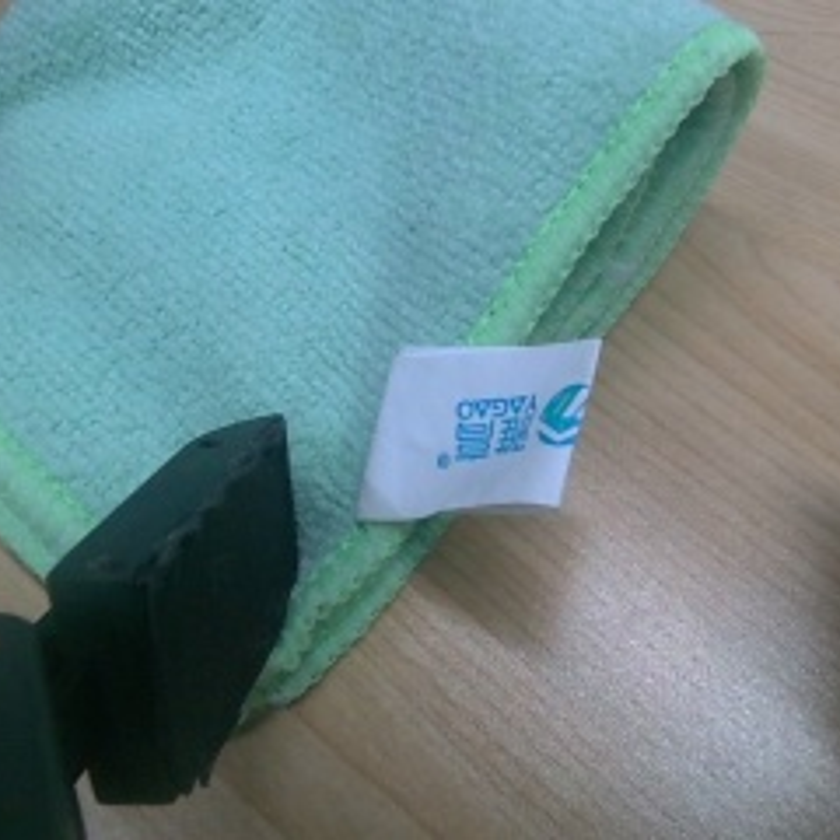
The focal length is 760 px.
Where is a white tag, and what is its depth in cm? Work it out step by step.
Pixel: (484, 404)
Edge pixels: (376, 435), (579, 426)
Size in pixels = sqrt((579 - 376)^2 + (435 - 426)^2) = 203 px
Actual size ≈ 2.3 cm
Distance = focal length * actual size / size in pixels = 760 * 2.3 / 203 = 8.6 cm
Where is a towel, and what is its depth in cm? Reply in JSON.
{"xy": [285, 183], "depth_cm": 10.4}
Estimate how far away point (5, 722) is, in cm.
5.1
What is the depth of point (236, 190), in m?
0.105
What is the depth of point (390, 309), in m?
0.094
